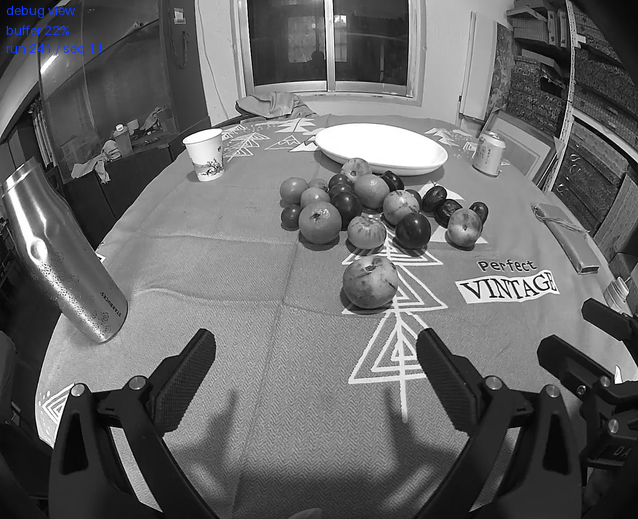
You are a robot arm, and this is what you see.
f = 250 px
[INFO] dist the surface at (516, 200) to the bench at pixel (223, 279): 506 mm
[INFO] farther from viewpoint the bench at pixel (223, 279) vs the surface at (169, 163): The surface at (169, 163)
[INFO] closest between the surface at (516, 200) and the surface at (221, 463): The surface at (221, 463)
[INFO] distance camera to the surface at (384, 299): 190 mm
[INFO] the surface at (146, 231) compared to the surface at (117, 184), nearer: The surface at (146, 231)
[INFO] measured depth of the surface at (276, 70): 1242 mm
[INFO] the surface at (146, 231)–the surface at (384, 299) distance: 329 mm
